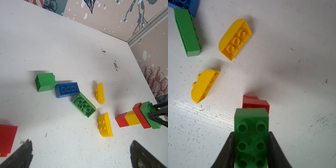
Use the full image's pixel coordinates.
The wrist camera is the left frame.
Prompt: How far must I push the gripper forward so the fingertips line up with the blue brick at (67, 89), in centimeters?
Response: Approx. 18.0 cm.

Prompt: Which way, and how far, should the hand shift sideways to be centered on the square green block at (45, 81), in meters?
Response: My estimate is 0.082 m to the left.

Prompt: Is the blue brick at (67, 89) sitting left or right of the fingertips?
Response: Left, I think.

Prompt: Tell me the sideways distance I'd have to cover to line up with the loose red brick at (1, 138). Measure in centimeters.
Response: My estimate is 12.3 cm to the left.

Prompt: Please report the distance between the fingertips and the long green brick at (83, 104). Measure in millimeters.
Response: I'd put it at 192 mm.

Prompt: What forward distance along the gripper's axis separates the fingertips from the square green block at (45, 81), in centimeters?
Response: The square green block at (45, 81) is 15.5 cm ahead.

